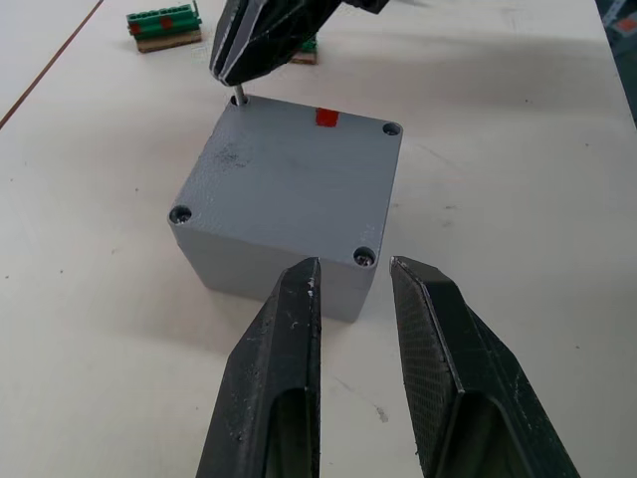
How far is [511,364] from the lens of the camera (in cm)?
6.4

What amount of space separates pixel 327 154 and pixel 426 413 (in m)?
0.106

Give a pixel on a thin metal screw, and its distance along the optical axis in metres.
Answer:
(237,98), 0.164 metres

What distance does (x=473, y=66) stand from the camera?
10.83 inches

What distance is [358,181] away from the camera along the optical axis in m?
0.146

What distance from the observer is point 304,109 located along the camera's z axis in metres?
0.165

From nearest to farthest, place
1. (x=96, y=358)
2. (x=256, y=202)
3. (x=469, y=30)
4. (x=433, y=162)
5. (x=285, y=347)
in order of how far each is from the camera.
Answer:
(x=285, y=347)
(x=256, y=202)
(x=96, y=358)
(x=433, y=162)
(x=469, y=30)

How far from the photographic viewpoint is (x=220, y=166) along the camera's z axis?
0.148 meters

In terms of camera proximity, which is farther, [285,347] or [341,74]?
[341,74]

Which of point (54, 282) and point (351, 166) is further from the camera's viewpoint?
point (54, 282)

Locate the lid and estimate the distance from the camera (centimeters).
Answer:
(290, 169), 14.8 centimeters

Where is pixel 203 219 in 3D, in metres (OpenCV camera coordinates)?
(-0.040, -0.007, 0.135)

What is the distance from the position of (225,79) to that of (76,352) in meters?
0.132

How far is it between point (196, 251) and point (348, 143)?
0.238 ft

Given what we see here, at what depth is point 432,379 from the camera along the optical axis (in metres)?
0.067

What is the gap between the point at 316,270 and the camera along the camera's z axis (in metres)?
0.086

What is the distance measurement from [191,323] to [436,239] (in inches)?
4.93

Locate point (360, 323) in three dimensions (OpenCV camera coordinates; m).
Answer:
(0.019, 0.038, 0.177)

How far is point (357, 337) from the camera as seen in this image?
173mm
